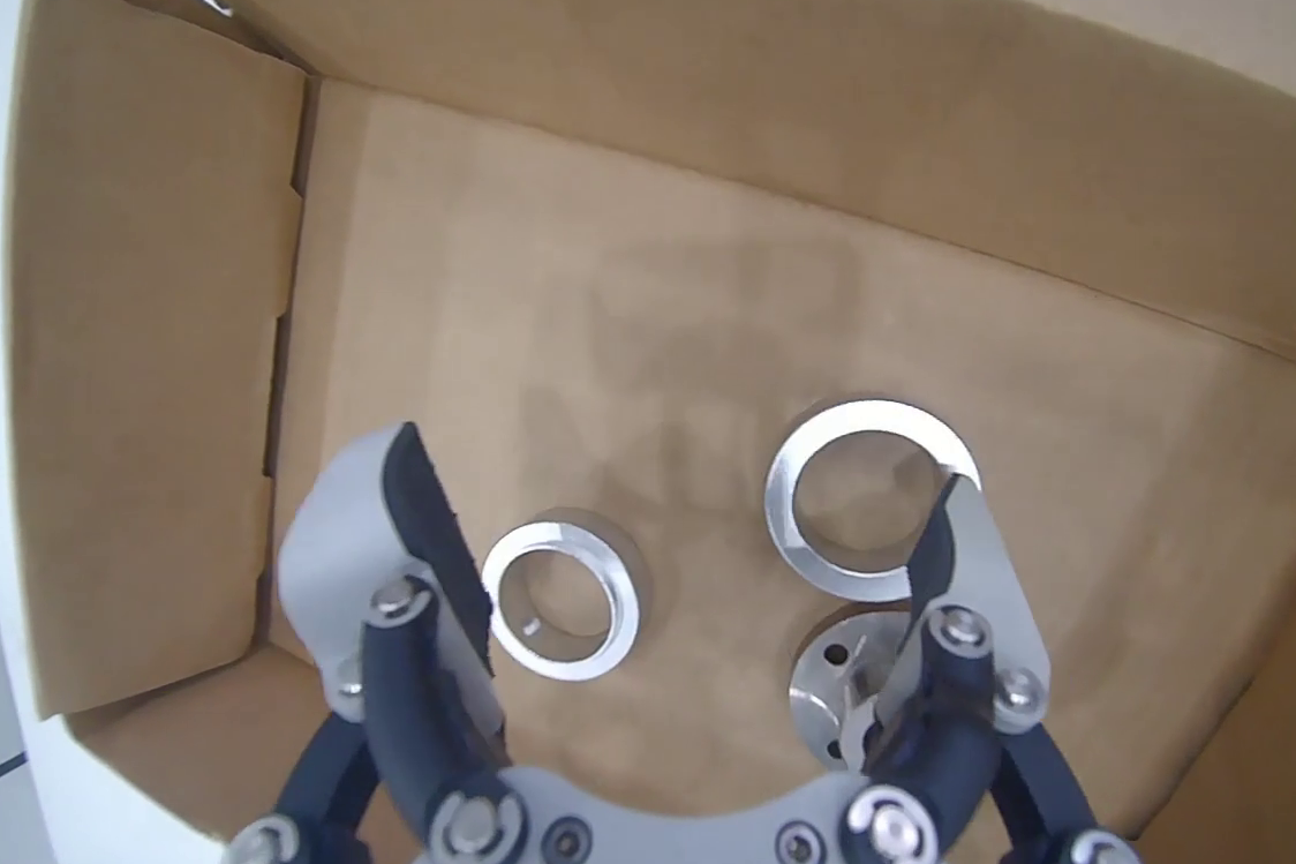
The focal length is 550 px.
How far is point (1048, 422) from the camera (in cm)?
13.1
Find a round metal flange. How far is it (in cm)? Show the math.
Location: (540, 645)
Edge pixels: (553, 516), (583, 680)
Span in pixels = sqrt((583 - 553)**2 + (680 - 516)**2) = 167 px
Real span ~ 5.1 cm
Distance from the camera = focal length * real span / span in pixels = 550 * 5.1 / 167 = 16.8 cm
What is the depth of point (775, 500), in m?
0.144
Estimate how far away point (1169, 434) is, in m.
0.125
